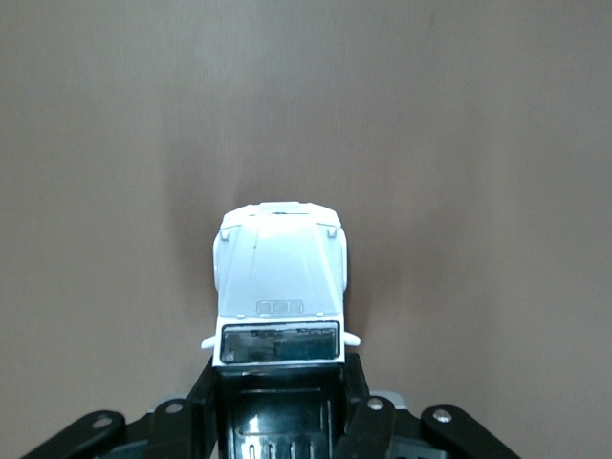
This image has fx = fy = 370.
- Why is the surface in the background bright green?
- The surface isn't bright green; it is a plain greyish brown.
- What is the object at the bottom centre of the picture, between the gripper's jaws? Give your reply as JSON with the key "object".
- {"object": "toy car"}
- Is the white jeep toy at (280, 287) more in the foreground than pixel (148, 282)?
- yes
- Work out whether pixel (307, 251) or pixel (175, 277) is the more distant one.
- pixel (175, 277)
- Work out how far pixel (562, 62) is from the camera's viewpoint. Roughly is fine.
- 16 centimeters
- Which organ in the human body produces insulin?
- The pancreas
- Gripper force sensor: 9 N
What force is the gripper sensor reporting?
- 9 N
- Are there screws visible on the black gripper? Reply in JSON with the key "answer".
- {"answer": "yes"}
